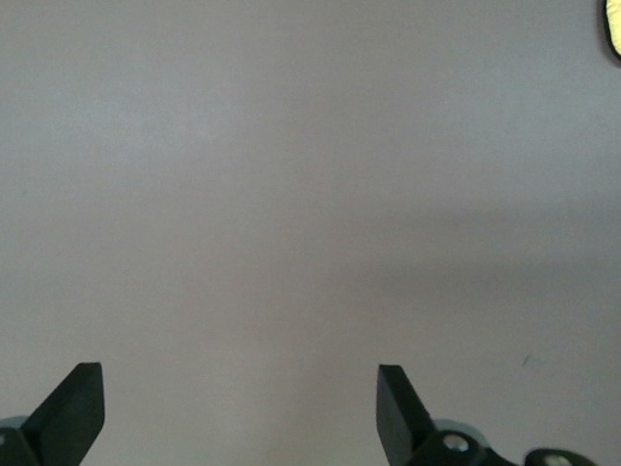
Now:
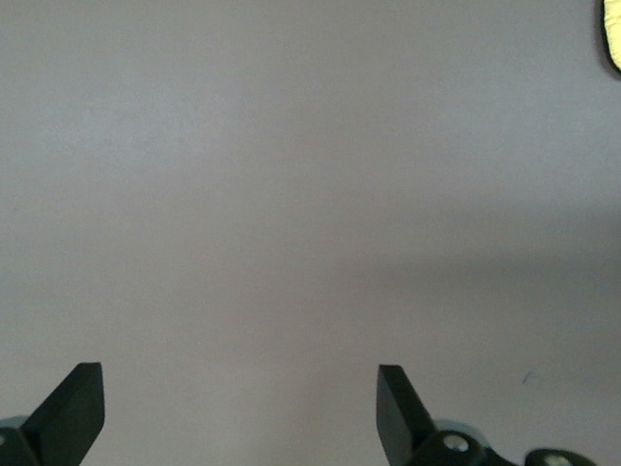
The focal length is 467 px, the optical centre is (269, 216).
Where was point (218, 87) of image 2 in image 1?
[225, 72]
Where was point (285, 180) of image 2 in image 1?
[290, 165]
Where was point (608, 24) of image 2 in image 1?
[610, 11]
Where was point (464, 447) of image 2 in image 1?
on the gripper
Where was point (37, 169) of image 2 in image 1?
[48, 153]
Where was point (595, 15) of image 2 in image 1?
[597, 2]
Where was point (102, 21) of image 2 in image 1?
[112, 7]
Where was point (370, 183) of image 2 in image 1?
[374, 167]
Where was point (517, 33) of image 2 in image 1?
[519, 20]
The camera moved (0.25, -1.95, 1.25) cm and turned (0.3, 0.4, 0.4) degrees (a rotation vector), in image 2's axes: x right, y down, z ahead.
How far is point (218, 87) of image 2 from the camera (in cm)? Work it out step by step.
Same point in image 1: (225, 72)
Lens distortion: small
With the camera's turn undone = (225, 72) rotated by (-0.3, -0.4, -0.4) degrees = (221, 75)
Shift in y = 75 − 87 = -12 px
Pixels from centre = 75 − 216 = -141 px
Depth = (focal length × move down − pixels from centre × move ahead) ÷ shift = (467 × (-1.95) − (-141) × 1.25) ÷ (-12) = (-910.65 − (-176.25)) ÷ (-12) = -734.4 ÷ (-12) = 61.2 cm
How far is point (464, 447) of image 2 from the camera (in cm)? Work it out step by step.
Same point in image 1: it moves with the camera, so can't triangulate
Estimated depth ≈ 10.2 cm
